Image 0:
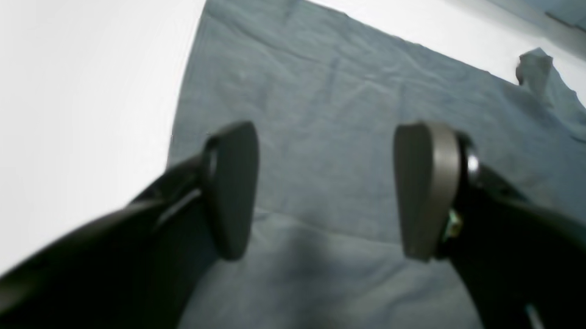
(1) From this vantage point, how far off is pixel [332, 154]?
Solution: 25.2 cm.
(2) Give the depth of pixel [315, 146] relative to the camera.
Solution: 24.9 cm.
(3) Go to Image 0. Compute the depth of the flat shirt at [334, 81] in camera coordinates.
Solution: 28.4 cm.
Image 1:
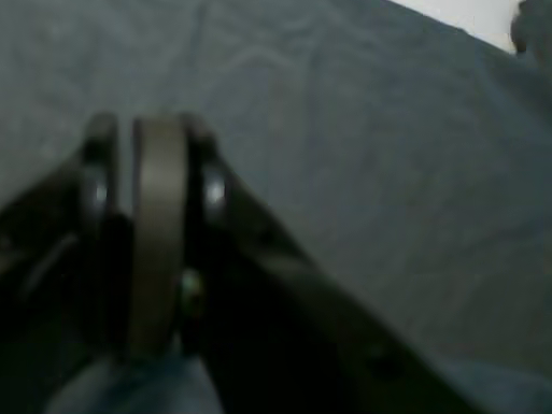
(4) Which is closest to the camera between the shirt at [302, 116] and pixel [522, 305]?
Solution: The shirt at [302, 116].
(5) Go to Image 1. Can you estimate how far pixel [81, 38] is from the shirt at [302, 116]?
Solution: 12.4 cm.
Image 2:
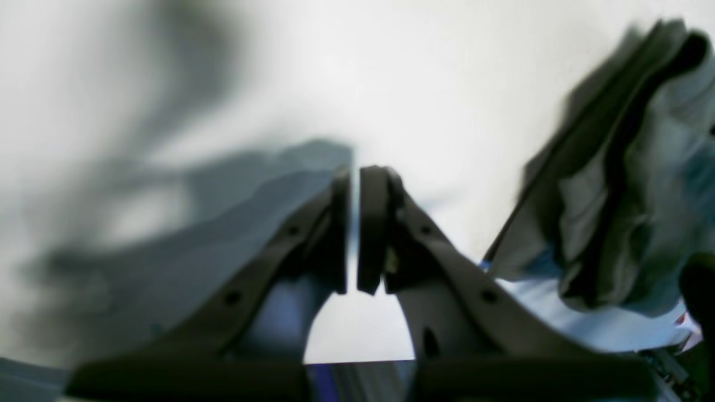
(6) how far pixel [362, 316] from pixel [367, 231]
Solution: 14.4 cm.
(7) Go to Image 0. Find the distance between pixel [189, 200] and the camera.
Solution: 8.1 cm.
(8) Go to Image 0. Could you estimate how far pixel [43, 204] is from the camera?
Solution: 18.7 cm.
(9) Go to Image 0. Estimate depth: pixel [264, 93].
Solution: 25.4 cm.
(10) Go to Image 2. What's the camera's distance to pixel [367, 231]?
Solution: 9.5 cm.
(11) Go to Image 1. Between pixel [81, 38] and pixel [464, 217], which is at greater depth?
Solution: Pixel [464, 217].
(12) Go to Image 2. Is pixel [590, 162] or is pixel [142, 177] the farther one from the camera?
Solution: Pixel [590, 162].
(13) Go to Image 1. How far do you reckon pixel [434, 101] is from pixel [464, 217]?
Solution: 7.7 cm.
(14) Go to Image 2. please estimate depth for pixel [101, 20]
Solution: 9.3 cm.
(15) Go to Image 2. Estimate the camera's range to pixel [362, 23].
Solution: 11.8 cm.
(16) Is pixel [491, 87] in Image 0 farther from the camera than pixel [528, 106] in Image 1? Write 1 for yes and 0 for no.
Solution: 0
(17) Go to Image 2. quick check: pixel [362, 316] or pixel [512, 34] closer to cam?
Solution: Pixel [512, 34].
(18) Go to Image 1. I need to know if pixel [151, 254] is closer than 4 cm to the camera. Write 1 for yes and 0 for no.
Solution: 0
